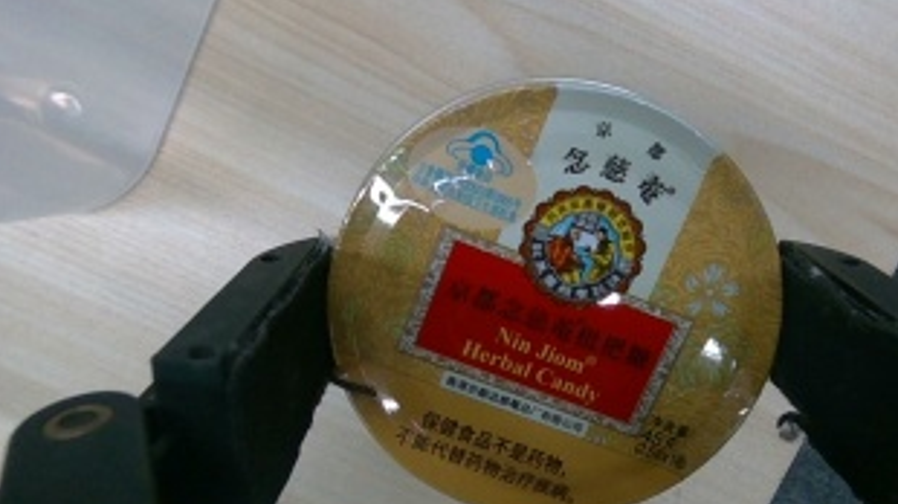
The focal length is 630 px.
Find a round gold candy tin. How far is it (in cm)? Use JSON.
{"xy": [554, 279], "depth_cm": 8.8}
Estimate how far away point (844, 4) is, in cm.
17.1
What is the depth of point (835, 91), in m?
0.174
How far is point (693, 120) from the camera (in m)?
0.174
